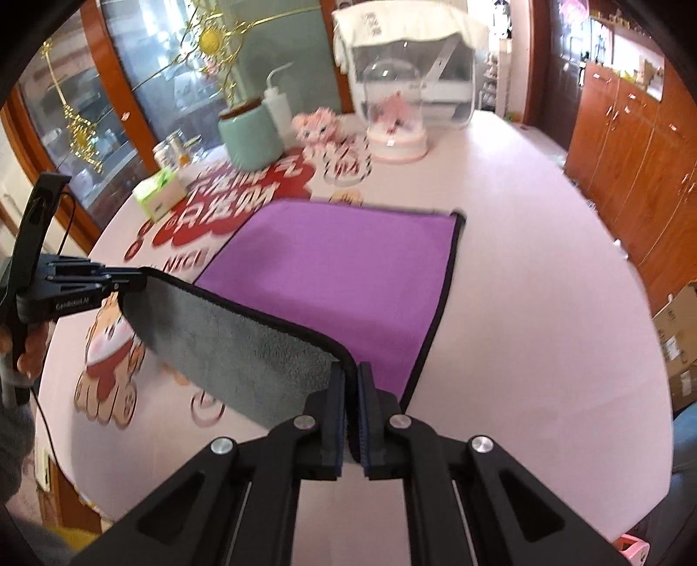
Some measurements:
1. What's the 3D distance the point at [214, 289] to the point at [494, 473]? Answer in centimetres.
32.1 centimetres
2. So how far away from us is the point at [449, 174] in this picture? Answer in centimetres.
35.8 centimetres
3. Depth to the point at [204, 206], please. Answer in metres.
0.425 metres
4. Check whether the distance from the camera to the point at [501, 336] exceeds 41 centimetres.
No
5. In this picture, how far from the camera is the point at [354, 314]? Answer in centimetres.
24.8 centimetres
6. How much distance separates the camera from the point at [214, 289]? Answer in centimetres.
29.5 centimetres
